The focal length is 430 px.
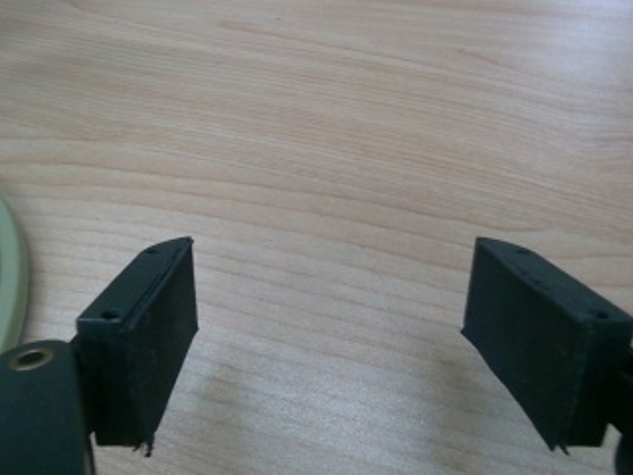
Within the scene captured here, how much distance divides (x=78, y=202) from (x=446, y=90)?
0.149 metres

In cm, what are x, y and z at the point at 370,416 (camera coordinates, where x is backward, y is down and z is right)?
(-10.6, 4.4, 1.3)

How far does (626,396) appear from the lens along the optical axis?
6.4 cm

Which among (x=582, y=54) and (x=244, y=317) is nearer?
(x=244, y=317)

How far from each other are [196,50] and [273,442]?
0.174m

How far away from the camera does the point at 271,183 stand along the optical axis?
0.494ft

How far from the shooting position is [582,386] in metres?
0.066

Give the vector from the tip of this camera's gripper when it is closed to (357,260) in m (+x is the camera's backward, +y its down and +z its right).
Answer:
(-0.019, 0.001, 0.009)

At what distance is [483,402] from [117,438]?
85 millimetres

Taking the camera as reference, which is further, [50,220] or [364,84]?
[364,84]

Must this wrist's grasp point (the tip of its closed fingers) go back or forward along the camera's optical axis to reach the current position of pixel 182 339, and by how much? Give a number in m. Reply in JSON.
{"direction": "back", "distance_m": 0.029}

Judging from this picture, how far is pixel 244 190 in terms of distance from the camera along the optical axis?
149 millimetres

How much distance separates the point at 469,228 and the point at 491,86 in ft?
0.251

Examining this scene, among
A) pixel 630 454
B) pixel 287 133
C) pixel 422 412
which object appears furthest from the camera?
pixel 287 133

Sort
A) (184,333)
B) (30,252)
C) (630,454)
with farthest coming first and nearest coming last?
(30,252) > (184,333) > (630,454)

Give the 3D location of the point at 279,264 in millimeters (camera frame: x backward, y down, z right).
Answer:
(-131, 8, -11)

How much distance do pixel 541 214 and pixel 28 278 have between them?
16.3cm

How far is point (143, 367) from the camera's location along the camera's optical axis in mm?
66

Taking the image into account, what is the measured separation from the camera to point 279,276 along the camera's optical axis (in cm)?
12.9

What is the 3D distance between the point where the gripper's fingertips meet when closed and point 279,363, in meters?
0.030

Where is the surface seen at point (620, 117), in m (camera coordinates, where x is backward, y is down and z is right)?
(-0.168, -0.046, 0.115)

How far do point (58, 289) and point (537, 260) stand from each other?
12.8 cm

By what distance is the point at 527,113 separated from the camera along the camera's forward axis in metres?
0.170

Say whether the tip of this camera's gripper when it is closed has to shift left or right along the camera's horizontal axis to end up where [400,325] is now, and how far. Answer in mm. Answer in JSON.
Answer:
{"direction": "right", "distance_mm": 20}

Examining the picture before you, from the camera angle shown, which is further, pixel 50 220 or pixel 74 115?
pixel 74 115

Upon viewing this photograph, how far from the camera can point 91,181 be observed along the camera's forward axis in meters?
0.152

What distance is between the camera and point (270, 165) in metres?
0.156
